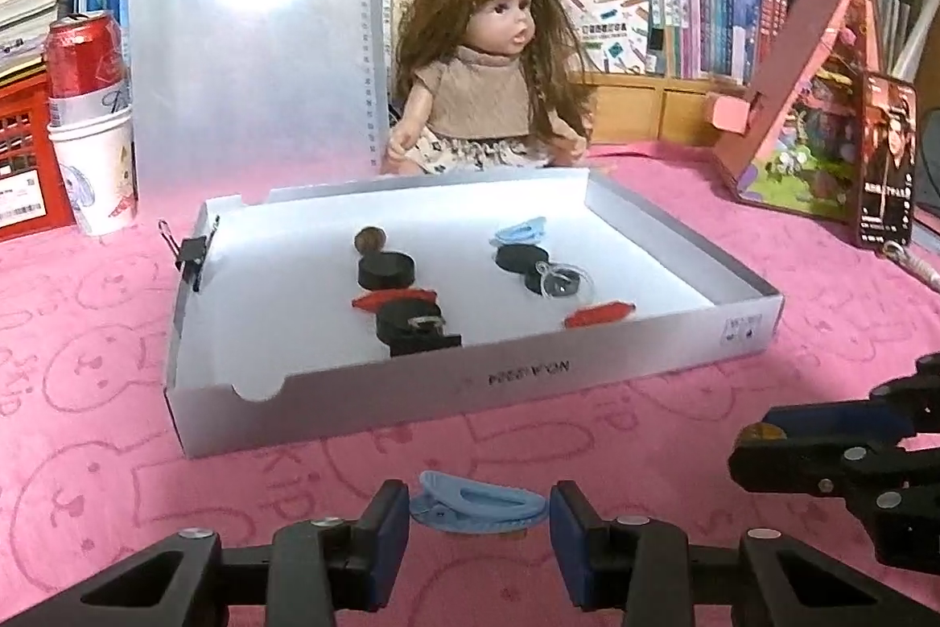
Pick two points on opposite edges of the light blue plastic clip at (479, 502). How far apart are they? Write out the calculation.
Real size ≈ 1.4 cm
Endpoints: (473, 533), (483, 483)
Apparent size = √((483 - 473)² + (533 - 483)²) = 51 px
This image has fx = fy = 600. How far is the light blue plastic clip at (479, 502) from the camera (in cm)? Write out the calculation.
Depth = focal length × real size / apparent size = 600 × 1.4 / 51 = 16.5 cm
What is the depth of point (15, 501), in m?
0.19
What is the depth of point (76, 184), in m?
0.39
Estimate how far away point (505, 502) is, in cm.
16.0
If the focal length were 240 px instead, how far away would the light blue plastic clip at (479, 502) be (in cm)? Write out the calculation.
Depth = focal length × real size / apparent size = 240 × 1.4 / 51 = 6.6 cm
